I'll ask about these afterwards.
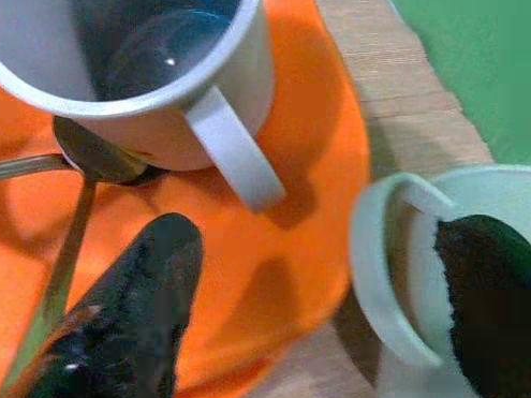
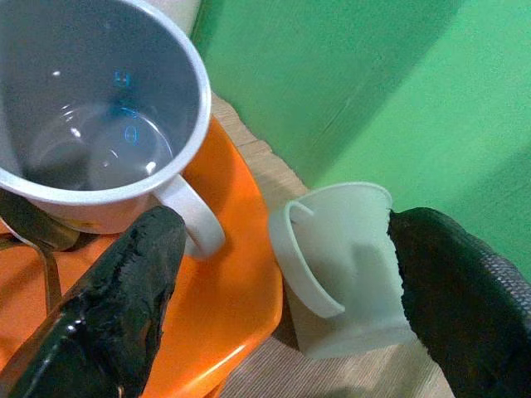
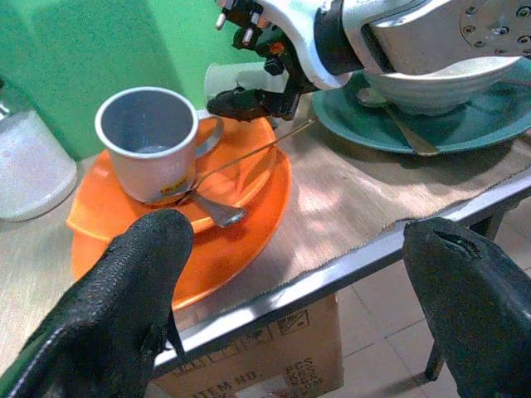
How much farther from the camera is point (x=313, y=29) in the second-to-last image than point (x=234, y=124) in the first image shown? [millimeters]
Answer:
111
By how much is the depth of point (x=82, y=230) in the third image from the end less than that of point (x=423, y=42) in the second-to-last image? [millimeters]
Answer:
29
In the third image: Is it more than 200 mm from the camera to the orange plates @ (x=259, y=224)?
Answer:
Yes
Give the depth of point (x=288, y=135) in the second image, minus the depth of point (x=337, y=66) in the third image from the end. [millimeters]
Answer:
100
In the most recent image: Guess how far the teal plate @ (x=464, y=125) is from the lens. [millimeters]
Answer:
336
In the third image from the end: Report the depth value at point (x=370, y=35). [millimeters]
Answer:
263
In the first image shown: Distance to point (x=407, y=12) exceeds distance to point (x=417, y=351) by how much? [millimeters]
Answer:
152
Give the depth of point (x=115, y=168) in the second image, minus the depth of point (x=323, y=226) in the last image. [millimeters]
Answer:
-133
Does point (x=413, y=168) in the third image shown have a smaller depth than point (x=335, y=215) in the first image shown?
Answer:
No
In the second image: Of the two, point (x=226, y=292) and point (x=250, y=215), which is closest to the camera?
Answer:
point (x=226, y=292)
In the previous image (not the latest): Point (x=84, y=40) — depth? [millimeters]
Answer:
124
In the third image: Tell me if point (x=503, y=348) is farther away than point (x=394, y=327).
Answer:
No
